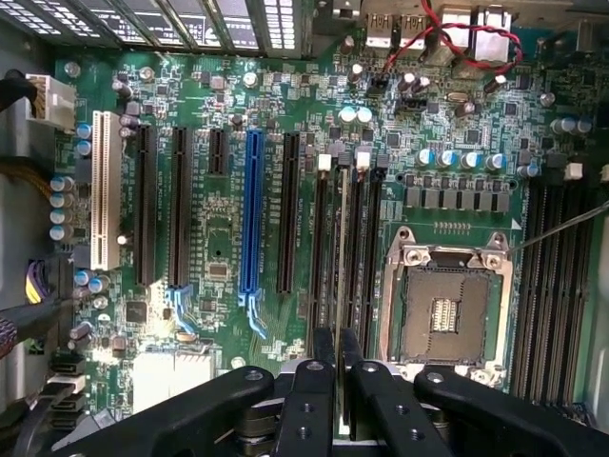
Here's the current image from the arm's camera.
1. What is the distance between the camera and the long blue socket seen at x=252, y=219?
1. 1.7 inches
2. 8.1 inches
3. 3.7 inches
2. 8.1 inches
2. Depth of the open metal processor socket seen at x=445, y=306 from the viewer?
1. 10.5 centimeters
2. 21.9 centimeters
2. 21.9 centimeters
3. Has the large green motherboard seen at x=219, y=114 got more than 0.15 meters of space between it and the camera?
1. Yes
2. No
1. Yes
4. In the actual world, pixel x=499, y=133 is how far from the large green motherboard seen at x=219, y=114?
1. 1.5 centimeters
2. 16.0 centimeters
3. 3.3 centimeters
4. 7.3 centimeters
2. 16.0 centimeters
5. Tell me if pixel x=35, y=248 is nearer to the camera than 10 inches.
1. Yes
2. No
1. Yes
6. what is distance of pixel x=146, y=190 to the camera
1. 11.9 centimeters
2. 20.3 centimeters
2. 20.3 centimeters
